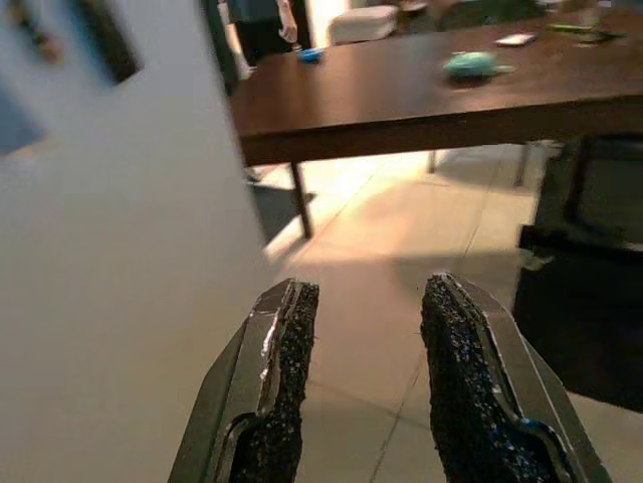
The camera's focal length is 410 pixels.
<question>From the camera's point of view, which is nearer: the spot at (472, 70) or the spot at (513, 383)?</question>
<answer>The spot at (513, 383).</answer>
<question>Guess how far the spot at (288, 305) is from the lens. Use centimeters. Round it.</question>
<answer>~9 centimeters.</answer>
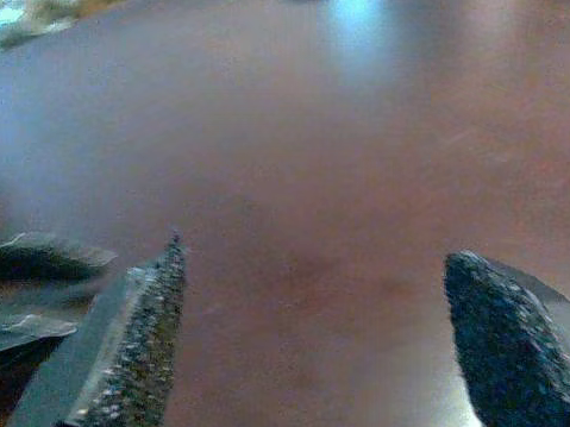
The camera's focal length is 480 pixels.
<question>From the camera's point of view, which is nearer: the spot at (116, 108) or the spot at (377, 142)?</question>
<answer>The spot at (377, 142).</answer>
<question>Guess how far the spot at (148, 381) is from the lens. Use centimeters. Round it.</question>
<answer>~8 centimeters.</answer>
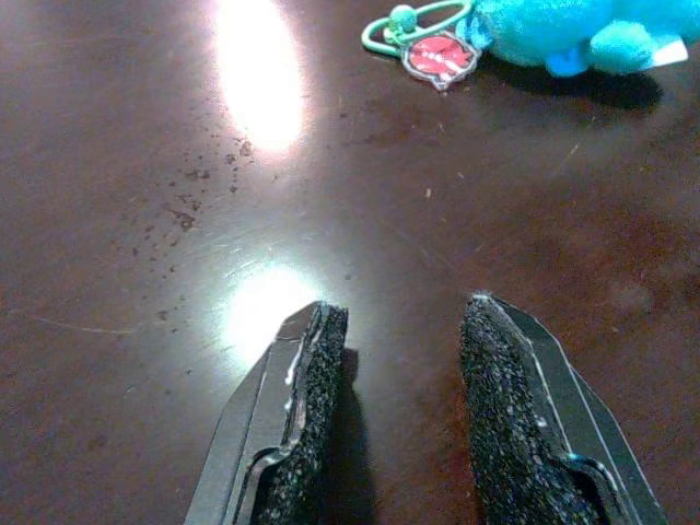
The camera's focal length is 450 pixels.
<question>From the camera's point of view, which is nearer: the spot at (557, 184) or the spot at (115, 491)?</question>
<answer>The spot at (115, 491).</answer>
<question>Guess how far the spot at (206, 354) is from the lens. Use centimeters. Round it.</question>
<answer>~12 centimeters.</answer>
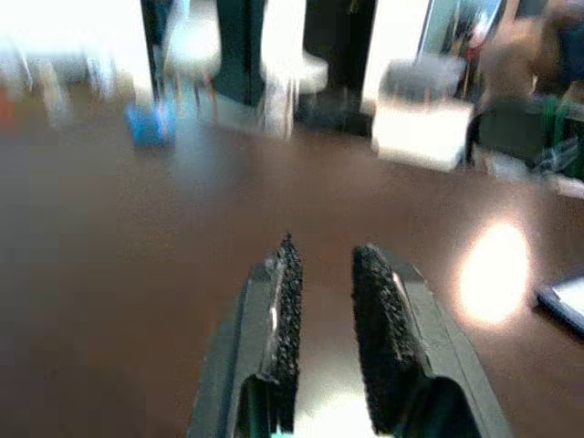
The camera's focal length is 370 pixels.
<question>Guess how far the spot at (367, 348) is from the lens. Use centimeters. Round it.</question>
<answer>~9 centimeters.</answer>
